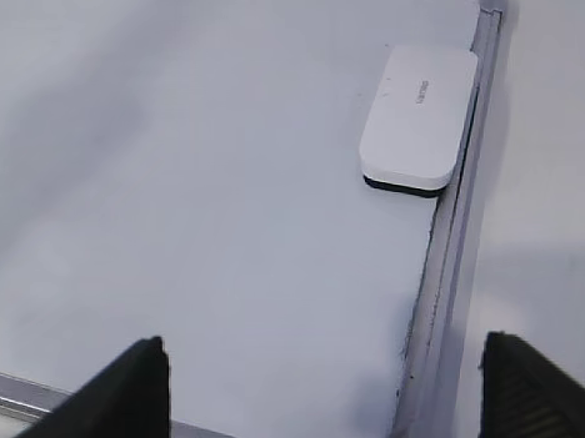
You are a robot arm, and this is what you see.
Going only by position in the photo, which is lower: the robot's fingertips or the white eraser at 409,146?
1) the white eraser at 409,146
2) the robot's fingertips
2
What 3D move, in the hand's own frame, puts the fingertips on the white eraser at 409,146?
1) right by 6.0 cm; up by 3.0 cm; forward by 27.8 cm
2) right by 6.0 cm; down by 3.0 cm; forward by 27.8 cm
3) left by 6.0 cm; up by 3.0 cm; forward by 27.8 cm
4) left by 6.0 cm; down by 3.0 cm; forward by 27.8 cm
2
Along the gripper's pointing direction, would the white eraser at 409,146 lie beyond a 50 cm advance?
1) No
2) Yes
1
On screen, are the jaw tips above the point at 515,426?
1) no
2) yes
2
